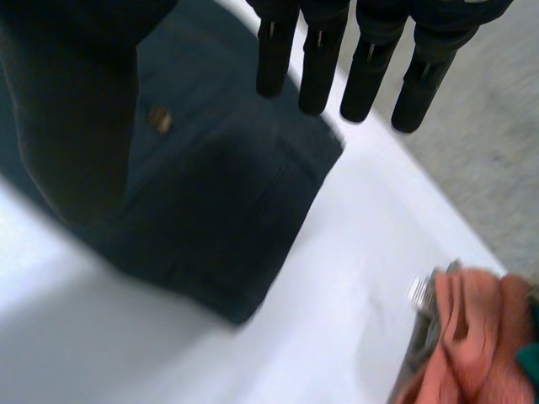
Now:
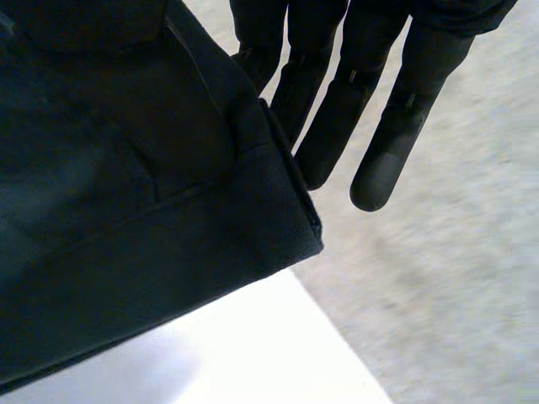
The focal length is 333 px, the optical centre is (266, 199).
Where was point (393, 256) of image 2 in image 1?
[507, 107]
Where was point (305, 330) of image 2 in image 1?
[410, 178]
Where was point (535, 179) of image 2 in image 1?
out of view
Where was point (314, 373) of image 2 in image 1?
[420, 208]
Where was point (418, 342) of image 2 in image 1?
[523, 190]
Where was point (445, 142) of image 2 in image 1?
out of view
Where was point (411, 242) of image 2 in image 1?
[531, 90]
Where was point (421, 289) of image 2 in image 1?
[535, 139]
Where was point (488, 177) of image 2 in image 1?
out of view
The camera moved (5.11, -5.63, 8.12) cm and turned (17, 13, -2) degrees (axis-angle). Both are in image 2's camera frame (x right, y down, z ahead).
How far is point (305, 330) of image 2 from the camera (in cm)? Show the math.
Match in image 1: (410, 178)
Lens distortion: small
With the camera's turn undone = (410, 178) rotated by (-17, -13, 2) degrees = (328, 280)
Parallax in y = 280 - 330 = -50 px
Pixels from centre = 280 - 199 = 81 px
Depth = (focal length * move down - pixels from centre * move ahead) / parallax = (333 * (-5.63) - 81 * 8.12) / (-50) = (-1874.79 - 657.72) / (-50) = -2532.51 / (-50) = 50.7 cm
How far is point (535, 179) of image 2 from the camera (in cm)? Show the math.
Match in image 1: out of view, so can't triangulate
Estimated depth: about 45.1 cm
